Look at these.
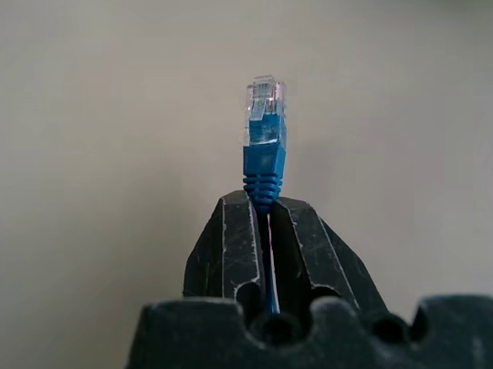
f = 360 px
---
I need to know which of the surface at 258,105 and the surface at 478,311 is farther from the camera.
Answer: The surface at 258,105.
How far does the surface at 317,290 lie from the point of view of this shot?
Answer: ~6.3 cm.
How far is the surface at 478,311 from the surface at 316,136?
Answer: ~8.0 cm.
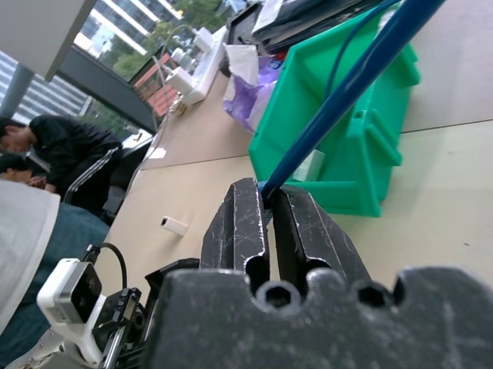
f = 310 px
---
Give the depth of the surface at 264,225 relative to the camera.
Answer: ~7.2 cm.
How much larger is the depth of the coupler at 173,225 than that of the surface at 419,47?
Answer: ~14.2 cm.
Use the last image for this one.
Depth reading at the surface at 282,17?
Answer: ~39.0 cm.
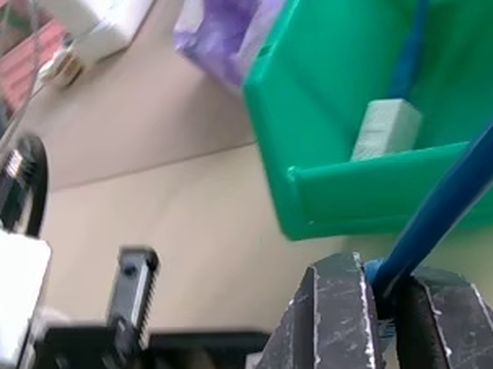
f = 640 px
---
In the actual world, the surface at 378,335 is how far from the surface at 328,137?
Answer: ~20.9 cm.
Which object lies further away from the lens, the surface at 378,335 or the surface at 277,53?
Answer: The surface at 277,53.
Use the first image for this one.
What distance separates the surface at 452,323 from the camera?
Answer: ~5.9 cm.
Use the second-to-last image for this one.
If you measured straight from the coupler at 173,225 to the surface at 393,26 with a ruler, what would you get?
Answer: ~41.4 cm.
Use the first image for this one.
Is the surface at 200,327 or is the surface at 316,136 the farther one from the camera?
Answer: The surface at 316,136.
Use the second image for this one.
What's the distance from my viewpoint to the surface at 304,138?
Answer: ~7.3 cm.
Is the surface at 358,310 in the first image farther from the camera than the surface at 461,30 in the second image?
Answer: No.
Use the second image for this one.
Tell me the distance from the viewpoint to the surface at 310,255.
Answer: ~6.5 cm.
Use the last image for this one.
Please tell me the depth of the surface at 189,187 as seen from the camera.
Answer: ~39.9 cm.
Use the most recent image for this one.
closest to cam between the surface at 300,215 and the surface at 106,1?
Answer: The surface at 300,215.
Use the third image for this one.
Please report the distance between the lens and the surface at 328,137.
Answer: ~27.7 cm.
